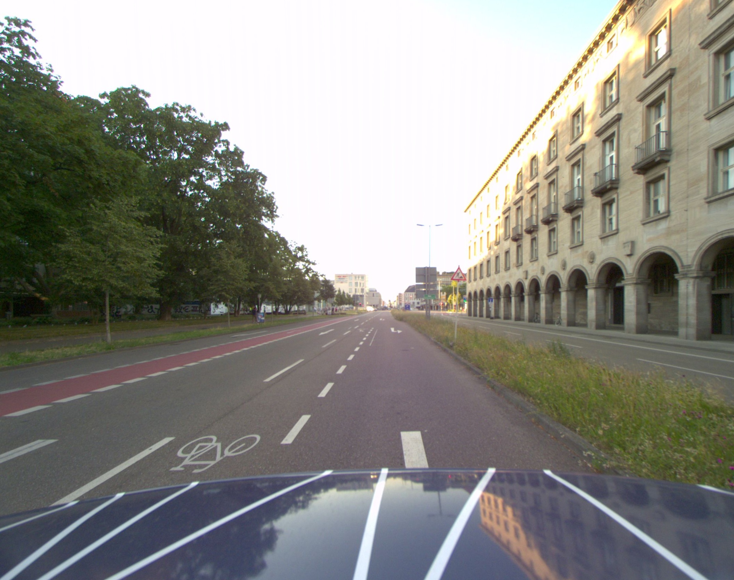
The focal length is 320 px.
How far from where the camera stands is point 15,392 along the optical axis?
24.3 feet

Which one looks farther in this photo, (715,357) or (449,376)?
(715,357)

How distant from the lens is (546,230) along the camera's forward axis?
95.0 ft

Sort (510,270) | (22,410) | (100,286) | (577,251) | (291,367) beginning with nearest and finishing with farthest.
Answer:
(22,410) < (291,367) < (100,286) < (577,251) < (510,270)

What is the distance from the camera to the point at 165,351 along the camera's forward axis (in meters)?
14.0

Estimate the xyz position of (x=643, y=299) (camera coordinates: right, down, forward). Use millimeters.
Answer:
(16290, 569, 17666)

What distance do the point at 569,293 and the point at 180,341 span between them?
27648 mm

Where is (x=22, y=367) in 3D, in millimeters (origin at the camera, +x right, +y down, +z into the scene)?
(-10343, 2361, 10021)

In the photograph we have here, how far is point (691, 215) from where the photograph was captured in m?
14.6

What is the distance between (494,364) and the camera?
244 inches

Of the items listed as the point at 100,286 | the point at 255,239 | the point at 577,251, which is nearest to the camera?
the point at 100,286

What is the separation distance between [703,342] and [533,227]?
60.9ft

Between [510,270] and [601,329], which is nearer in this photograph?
[601,329]

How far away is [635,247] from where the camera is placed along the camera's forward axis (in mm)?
17998

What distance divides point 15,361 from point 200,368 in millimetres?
6404

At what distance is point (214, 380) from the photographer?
7.81 metres

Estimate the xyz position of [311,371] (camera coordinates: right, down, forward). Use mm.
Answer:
(-1465, 2203, 8442)

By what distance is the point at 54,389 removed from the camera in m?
7.54

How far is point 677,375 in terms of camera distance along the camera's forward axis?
7.53m

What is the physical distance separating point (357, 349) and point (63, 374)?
8.80 meters

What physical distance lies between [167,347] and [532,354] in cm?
1588

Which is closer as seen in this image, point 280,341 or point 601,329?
point 280,341

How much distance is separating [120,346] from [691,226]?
89.1 ft
